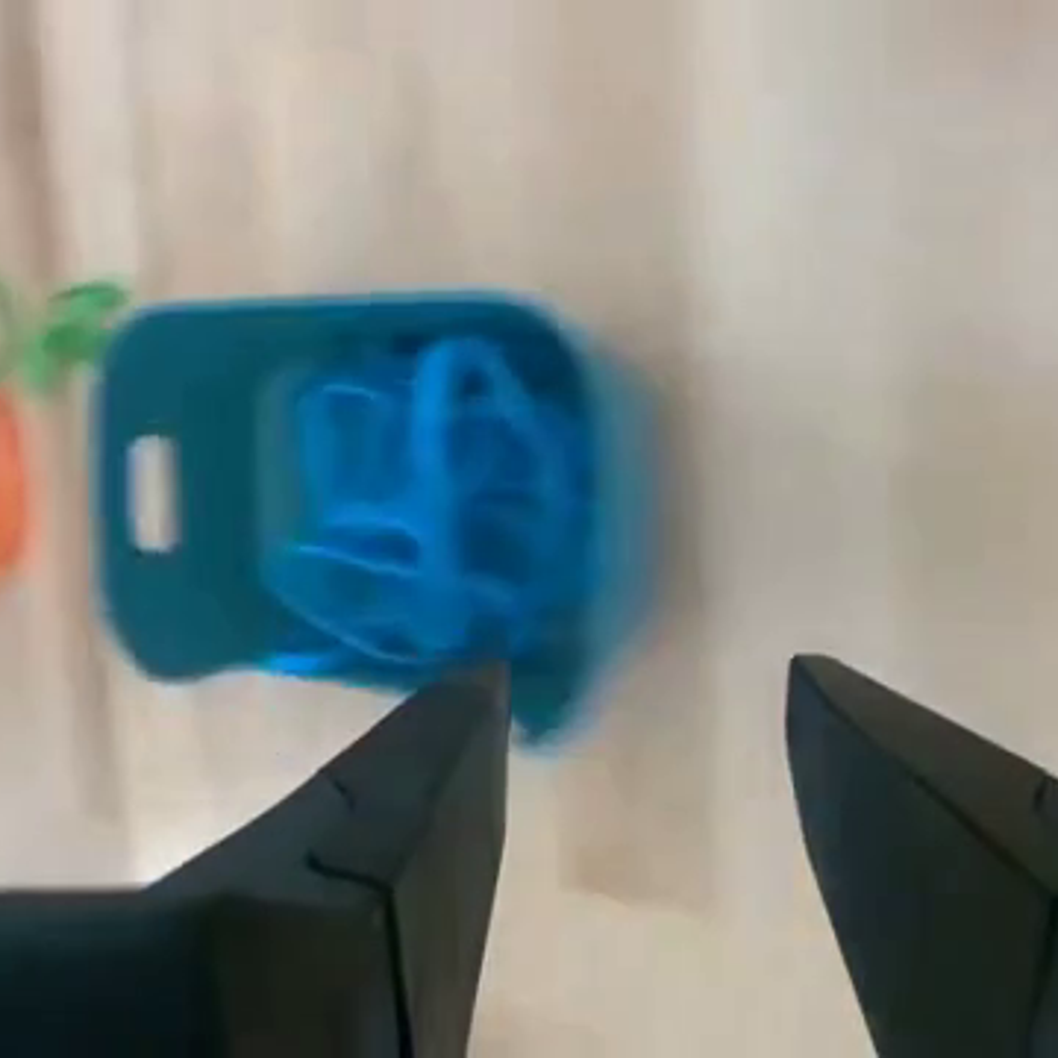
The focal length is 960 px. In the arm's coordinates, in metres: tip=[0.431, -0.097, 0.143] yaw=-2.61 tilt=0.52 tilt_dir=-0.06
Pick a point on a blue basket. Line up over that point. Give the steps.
Blue basket: pixel (365, 483)
Spot straight below the gripper: (849, 566)
Gap right in the image ≈ -0.123 m
Gap up in the image ≈ 0.020 m
Image right, in the arm's axes = (cos(yaw), sin(yaw)) = (cos(-2.61), sin(-2.61)) = (-0.862, -0.507)
Image up, in the arm's axes = (-sin(yaw), cos(yaw)) = (0.507, -0.862)
Move = gap right × image right + gap up × image up = -0.123 × (-0.862, -0.507) + 0.020 × (0.507, -0.862) = (0.116, 0.045) m
Target = tip + move = (0.431, -0.097) + (0.116, 0.045) = (0.547, -0.052) m
Distance to move = √(0.116² + 0.045²) = 0.124 m
Lined up before the move (within 0.02 m)? 0.124 ≥ 0.02, so no
